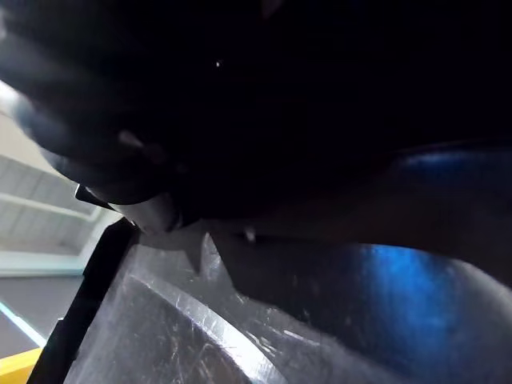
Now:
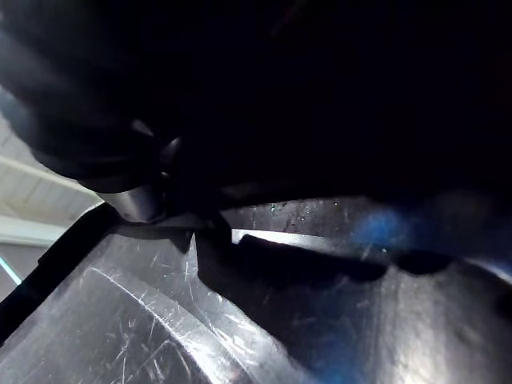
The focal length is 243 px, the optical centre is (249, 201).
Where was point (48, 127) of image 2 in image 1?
on the gripper
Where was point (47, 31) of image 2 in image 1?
on the gripper
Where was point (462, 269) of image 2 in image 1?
on the gripper
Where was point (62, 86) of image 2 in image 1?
on the gripper
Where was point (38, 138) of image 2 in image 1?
on the gripper
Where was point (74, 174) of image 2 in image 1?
on the gripper
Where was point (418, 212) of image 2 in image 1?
moved
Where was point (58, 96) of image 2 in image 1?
on the gripper
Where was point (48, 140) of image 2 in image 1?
on the gripper
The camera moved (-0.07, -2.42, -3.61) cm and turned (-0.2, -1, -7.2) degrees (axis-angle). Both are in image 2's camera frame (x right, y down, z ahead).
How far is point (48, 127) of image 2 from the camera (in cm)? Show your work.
Match in image 1: it moves with the camera, so can't triangulate
Depth: about 5.0 cm
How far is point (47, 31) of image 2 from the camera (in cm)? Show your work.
Match in image 1: it moves with the camera, so can't triangulate
Depth: about 3.7 cm
